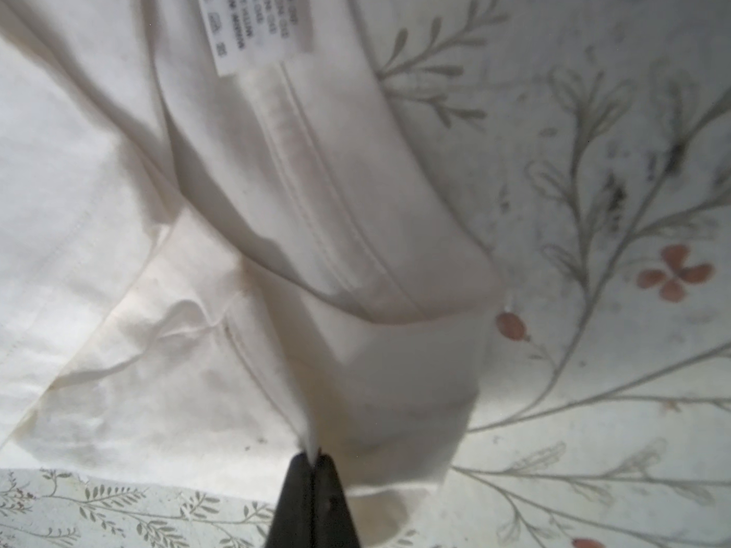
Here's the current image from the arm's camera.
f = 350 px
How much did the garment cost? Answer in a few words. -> Can't tell from the photo.
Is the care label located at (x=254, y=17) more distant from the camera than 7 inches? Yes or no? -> no
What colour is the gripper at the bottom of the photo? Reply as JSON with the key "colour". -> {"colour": "black"}
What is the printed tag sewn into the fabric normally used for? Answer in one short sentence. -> It gives information about the item, such as its material and how to wash it.
